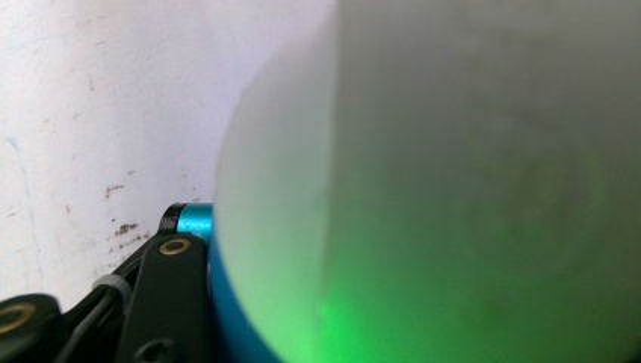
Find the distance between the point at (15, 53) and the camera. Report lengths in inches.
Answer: 11.0
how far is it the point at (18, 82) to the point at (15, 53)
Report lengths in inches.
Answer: 1.1
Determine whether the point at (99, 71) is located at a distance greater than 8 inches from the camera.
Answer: Yes
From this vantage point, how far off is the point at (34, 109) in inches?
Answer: 10.5
